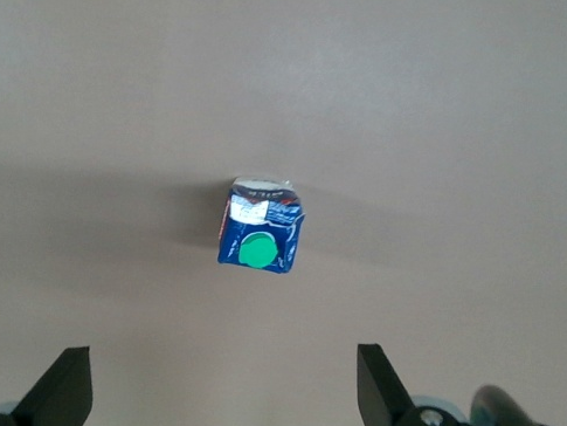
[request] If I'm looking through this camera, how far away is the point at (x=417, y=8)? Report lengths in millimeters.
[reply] It's roughly 565 millimeters from the lens.
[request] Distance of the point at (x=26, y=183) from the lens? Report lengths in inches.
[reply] Depth: 22.6 inches.
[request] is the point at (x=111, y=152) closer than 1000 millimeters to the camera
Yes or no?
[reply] Yes.
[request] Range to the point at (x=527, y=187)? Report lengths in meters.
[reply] It's 0.619 meters away.
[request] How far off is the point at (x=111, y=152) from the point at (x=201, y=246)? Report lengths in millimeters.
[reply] Somewhere around 171 millimeters.
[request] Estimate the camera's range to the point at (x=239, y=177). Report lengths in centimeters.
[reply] It's roughly 59.1 centimeters from the lens.
